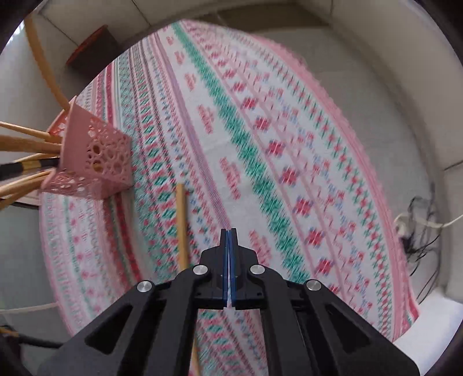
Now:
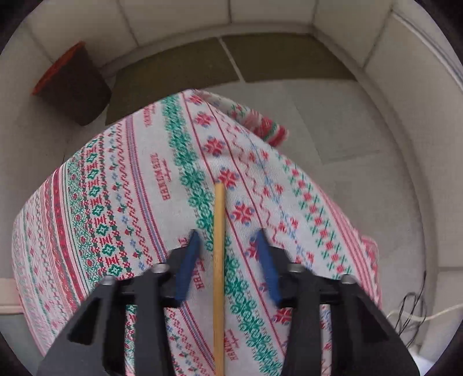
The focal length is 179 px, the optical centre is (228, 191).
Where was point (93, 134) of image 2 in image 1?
hidden
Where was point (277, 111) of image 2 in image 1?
hidden
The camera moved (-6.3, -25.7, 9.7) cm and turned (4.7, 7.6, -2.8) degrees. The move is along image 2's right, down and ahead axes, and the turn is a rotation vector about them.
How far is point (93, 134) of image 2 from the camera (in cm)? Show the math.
Same point in image 1: hidden, so can't triangulate
Depth by eye: about 48.9 cm
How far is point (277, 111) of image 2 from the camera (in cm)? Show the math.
Same point in image 1: hidden, so can't triangulate
Depth by eye: about 44.7 cm
